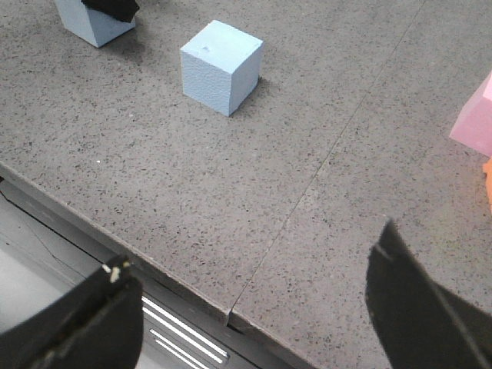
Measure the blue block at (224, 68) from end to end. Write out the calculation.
Real span ≈ 9.1 cm
Opposite edges: (182, 47), (256, 84)
Apparent span = √((256 - 182)² + (84 - 47)²) = 83 px
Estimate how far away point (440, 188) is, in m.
0.375
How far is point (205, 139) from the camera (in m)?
0.382
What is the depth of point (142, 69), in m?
0.431
